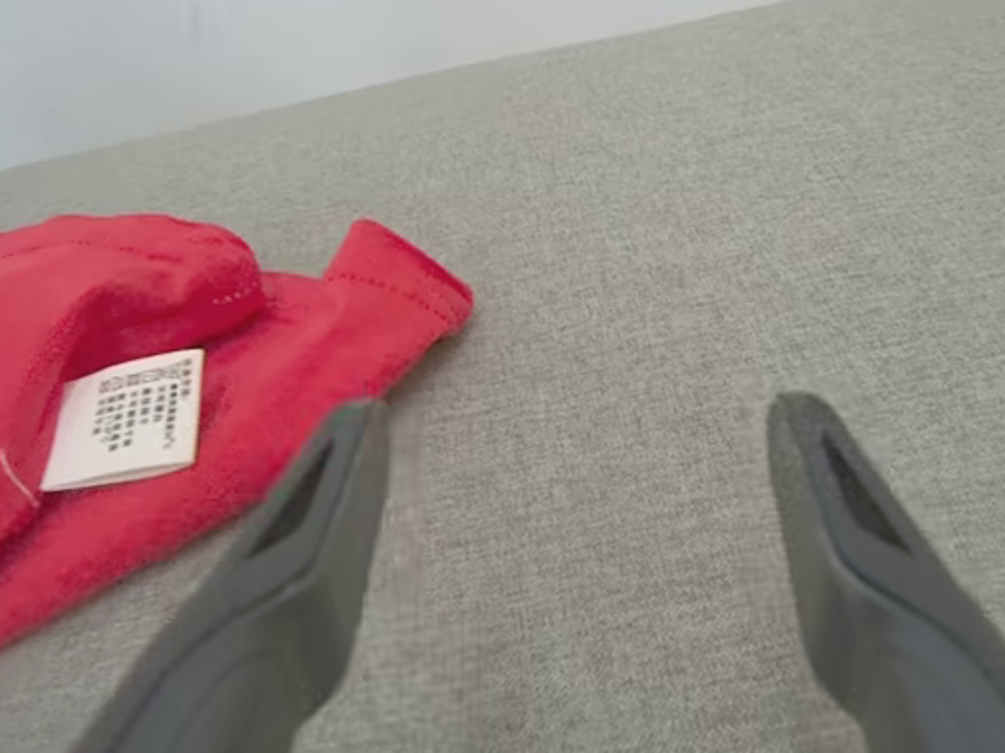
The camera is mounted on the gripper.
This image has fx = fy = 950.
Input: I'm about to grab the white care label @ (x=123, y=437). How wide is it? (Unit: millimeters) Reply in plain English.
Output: The breadth of the white care label @ (x=123, y=437) is about 30 mm.
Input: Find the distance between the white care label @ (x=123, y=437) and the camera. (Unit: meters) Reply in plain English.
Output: Looking through the camera, the white care label @ (x=123, y=437) is about 0.190 m away.
